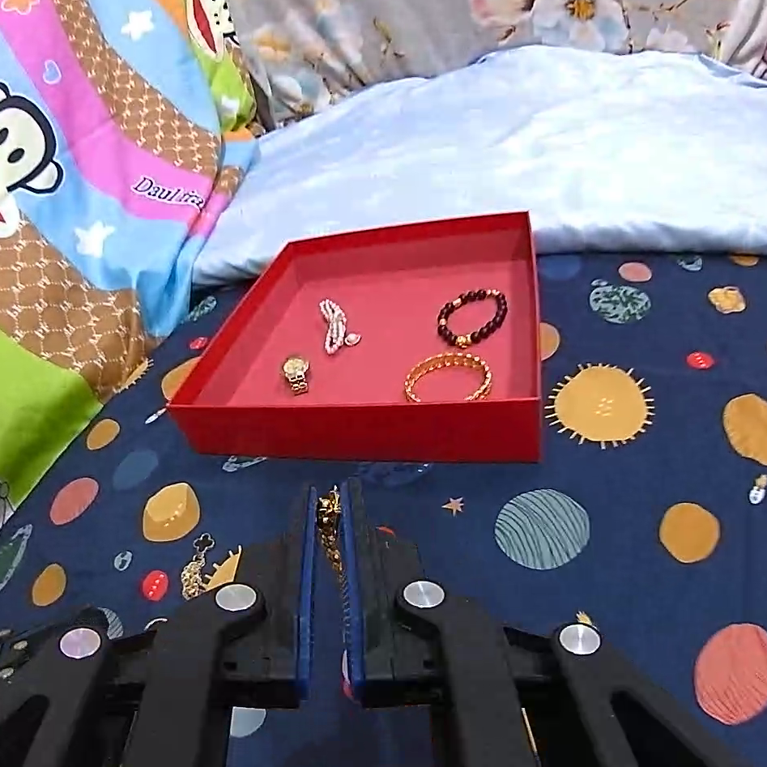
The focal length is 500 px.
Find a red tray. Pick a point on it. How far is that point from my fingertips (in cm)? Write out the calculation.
Where the fingertips would meet: at (334, 514), depth ≈ 12.9 cm
Red tray: at (392, 278), depth ≈ 46.8 cm
Forward = object depth − fingertip depth = 46.8 − 12.9 = 33.9 cm
Right of the fingertips ≈ 5.8 cm
Down from the fingertips ≈ -12.9 cm
Distance = √(forward² + right² + down²) = √(33.9² + 5.8² + (-12.9)²) = 36.7 cm
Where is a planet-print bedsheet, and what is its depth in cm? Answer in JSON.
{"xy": [725, 501], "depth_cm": 19.9}
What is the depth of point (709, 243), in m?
0.344
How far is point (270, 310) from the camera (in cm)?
45.7
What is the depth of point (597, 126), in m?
0.593
